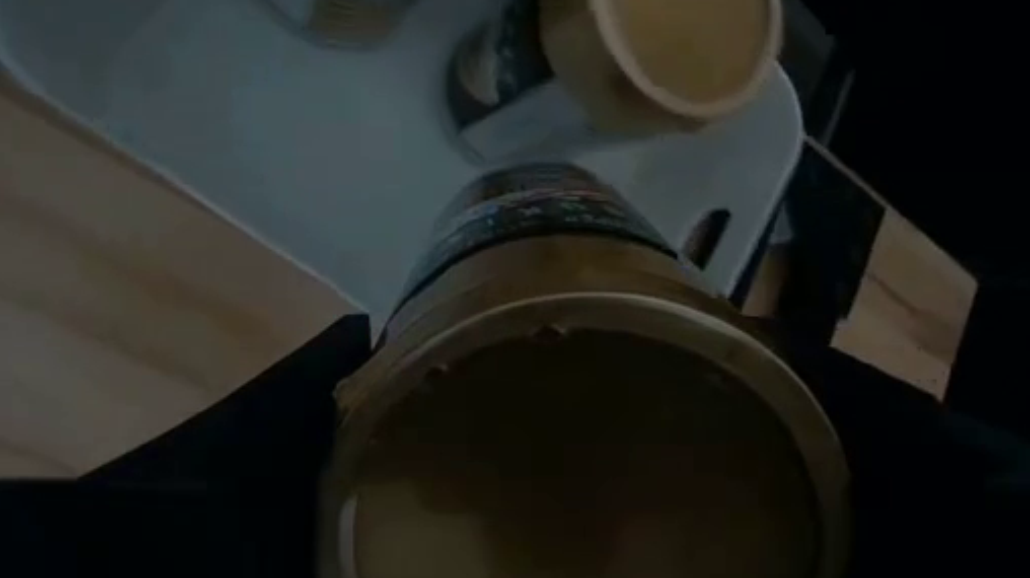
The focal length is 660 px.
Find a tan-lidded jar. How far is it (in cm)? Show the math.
Position in the image: (580, 451)
Edge pixels: (349, 377), (797, 377)
Apparent span = 797 - 349 = 448 px
Actual span ≈ 4.9 cm
Depth = focal length * actual span / apparent span = 660 * 4.9 / 448 = 7.2 cm
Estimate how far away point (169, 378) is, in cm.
21.2
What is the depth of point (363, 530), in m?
0.072
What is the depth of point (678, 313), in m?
0.068
